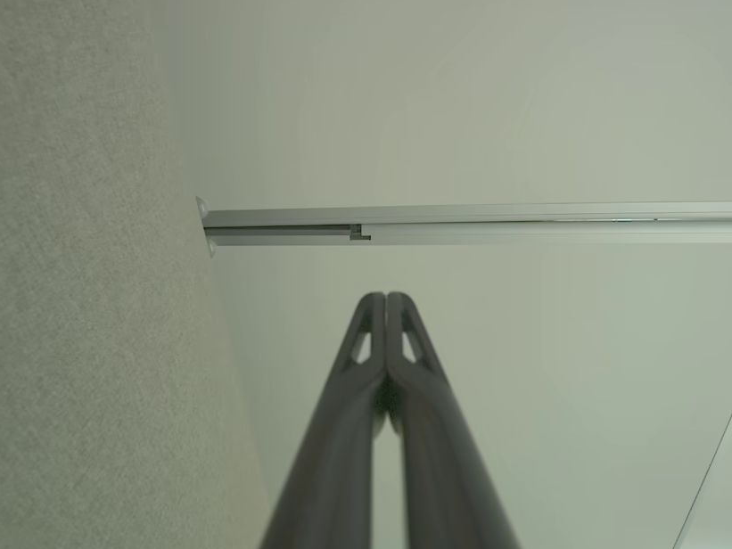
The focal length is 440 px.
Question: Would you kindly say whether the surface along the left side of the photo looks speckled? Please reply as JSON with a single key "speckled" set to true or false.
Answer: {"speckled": true}

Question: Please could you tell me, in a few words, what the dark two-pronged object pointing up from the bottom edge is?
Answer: The gripper's fingers

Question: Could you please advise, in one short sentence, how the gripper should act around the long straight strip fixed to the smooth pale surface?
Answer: Touch it only lightly and avoid pulling on it, since it looks fixed in place.

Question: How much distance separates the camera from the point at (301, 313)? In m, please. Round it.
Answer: 0.81 m

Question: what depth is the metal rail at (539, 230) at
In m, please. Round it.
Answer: 0.71 m

